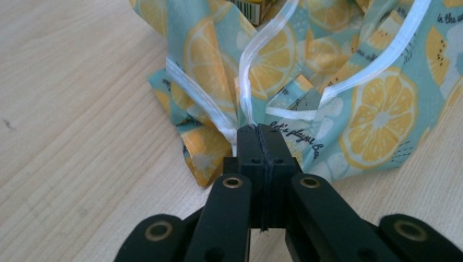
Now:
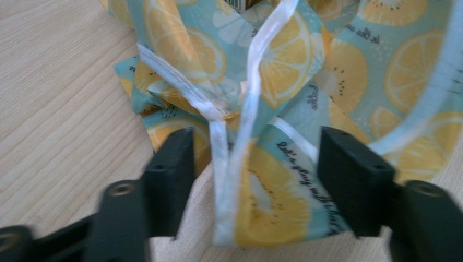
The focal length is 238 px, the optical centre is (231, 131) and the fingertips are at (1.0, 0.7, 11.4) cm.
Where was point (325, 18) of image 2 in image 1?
[335, 29]
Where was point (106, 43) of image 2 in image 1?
[134, 55]
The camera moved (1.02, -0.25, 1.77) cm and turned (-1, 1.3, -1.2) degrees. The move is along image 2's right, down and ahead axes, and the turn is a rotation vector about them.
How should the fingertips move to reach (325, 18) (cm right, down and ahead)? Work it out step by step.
Match in image 1: (335, 29)
Lens distortion: small
Corrected for the turn = (335, 29) rotated by (1, -1.3, 1.2) degrees = (332, 27)
Shift in y = 27 - 18 = 9 px, too small to triangulate
Depth by eye ~ 17.7 cm
Right of the camera = (x - centre x) * depth / focal length = (325 - 231) * 17.7 / 238 = 7.0 cm
Down from the camera = (y - centre y) * depth / focal length = (18 - 131) * 17.7 / 238 = -8.4 cm
Offset = (right, down, depth) - fingertips = (7.0, -8.4, 17.7) - (1.0, 0.7, 11.4) = (6.0, -9.1, 6.3) cm
Is that point where the fingertips would close? no
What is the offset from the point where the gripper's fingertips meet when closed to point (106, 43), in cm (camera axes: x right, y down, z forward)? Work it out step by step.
Match in image 1: (134, 55)
Lens distortion: small
Corrected for the turn = (134, 55) rotated by (1, -1.3, 1.2) degrees = (129, 48)
Shift in x = 129 - 106 = 23 px
Pixels from centre = 129 - 231 = -102 px
Depth = (focal length * move right - pixels from centre * move ahead) / shift = (238 * 1.02 - (-102) * 1.77) / 23 = (242.76 - (-180.54)) / 23 = 423.3 / 23 = 18.4 cm
Right of the camera ~ -9.8 cm
Down from the camera ~ -6.9 cm
Offset = (right, down, depth) - fingertips = (-9.8, -6.9, 18.4) - (1.0, 0.7, 11.4) = (-10.8, -7.6, 7.0) cm
Is that point where the fingertips would close? no
